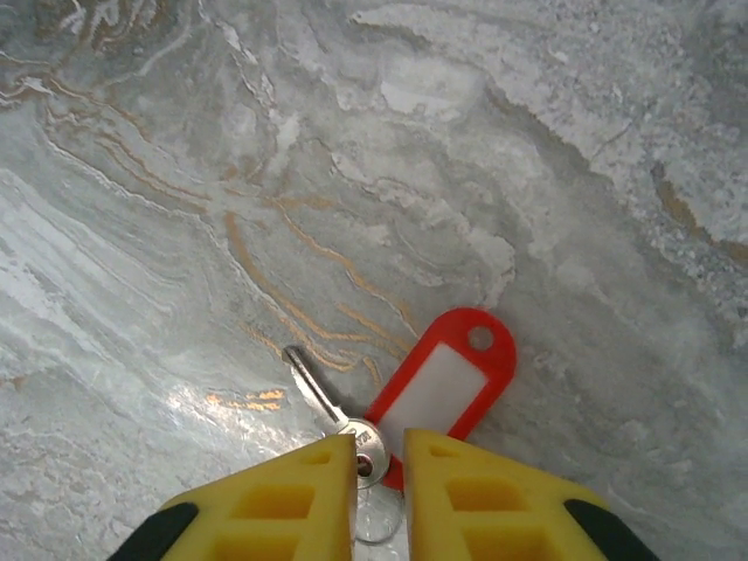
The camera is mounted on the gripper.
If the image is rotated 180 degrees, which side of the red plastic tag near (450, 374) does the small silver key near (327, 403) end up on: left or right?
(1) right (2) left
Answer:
1
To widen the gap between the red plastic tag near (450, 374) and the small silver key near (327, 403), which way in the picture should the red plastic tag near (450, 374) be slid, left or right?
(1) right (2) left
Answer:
1
